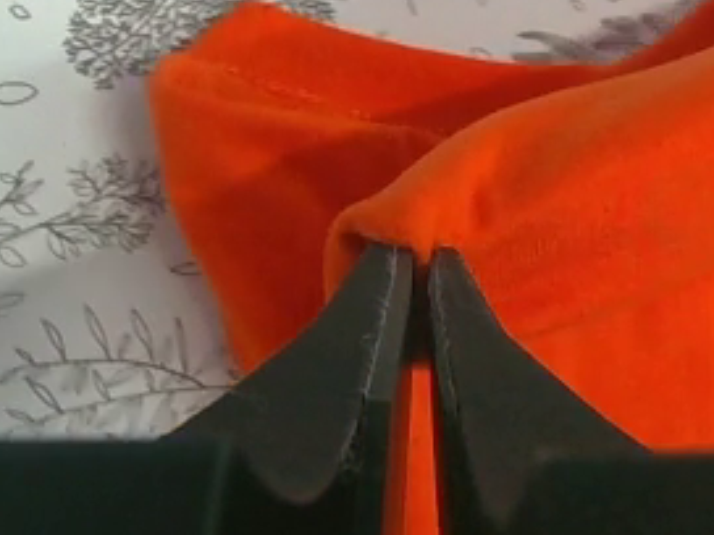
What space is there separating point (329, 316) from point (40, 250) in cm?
8.7

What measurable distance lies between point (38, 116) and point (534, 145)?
0.085 m

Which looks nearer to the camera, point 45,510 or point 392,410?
point 45,510

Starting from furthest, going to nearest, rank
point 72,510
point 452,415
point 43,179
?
point 43,179 > point 452,415 > point 72,510

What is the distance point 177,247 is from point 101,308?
17 millimetres

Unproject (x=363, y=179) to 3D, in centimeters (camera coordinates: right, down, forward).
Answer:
(0.1, -1.6, 19.1)

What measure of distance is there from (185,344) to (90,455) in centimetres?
16.5

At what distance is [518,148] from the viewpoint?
5.97 inches

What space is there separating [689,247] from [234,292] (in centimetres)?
8.1

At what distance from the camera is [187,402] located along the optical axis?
20.0 cm

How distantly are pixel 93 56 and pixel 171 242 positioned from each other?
3.7 centimetres

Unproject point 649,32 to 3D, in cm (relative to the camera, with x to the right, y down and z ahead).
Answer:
(7.7, -6.2, 26.2)

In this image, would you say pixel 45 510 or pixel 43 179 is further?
pixel 43 179

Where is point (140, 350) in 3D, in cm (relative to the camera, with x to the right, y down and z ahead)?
(-3.9, 1.5, 19.3)

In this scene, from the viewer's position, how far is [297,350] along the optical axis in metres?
0.101

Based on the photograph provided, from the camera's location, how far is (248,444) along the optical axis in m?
0.079

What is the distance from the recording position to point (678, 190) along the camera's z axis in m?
0.160

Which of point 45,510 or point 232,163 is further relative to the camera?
point 232,163

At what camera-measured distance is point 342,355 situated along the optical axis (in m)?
0.100

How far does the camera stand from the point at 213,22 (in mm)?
194

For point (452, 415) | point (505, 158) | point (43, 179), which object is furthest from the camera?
point (43, 179)

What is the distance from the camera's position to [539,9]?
24.0cm

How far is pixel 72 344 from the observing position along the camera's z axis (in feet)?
0.610
